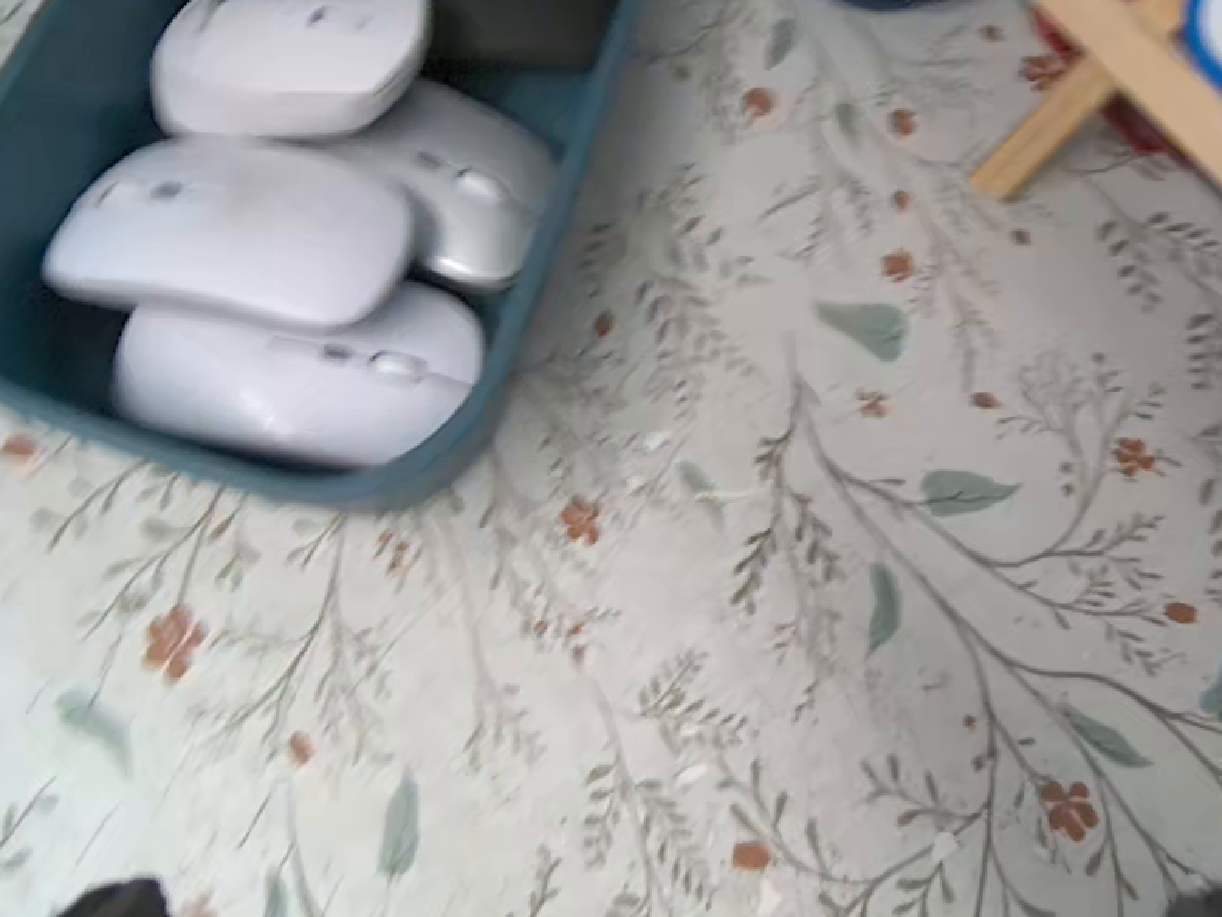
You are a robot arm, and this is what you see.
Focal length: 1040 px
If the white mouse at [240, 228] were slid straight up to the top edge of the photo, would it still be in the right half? no
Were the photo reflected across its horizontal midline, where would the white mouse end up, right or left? left
